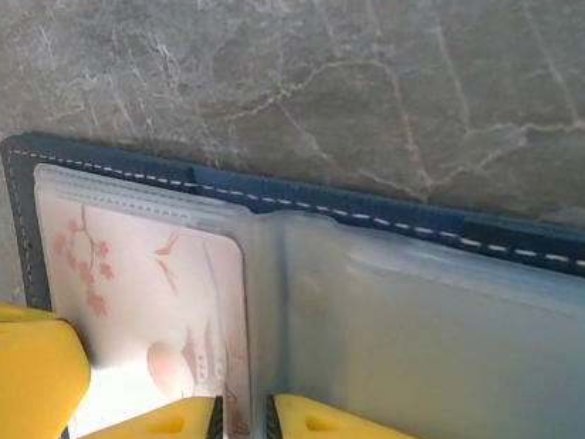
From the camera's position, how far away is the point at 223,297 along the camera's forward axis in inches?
3.49

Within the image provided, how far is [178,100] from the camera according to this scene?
0.091m

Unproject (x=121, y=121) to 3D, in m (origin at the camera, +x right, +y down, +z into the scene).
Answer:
(-0.032, -0.018, 0.100)

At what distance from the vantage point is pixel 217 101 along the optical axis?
0.285ft

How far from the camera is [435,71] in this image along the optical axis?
2.68 inches

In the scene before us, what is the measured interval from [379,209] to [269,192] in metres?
0.018

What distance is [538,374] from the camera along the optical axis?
2.70 inches

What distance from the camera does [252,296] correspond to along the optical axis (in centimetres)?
8.6

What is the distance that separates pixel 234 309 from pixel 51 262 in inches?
1.98

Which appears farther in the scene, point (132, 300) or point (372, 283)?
point (132, 300)

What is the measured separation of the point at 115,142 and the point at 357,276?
0.178 ft

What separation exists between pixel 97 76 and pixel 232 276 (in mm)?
46

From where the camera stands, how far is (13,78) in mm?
114

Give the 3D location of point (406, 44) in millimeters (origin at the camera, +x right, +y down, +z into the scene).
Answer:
(14, -21, 69)

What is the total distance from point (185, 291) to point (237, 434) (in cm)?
2.7

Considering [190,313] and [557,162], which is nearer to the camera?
[557,162]

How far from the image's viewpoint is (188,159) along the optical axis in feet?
0.309

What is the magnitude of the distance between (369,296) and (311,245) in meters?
0.011

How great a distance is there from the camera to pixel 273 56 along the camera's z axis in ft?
0.258

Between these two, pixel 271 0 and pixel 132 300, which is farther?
pixel 132 300

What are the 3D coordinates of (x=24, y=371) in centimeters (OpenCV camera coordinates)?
(-5.0, 2.8, 9.9)
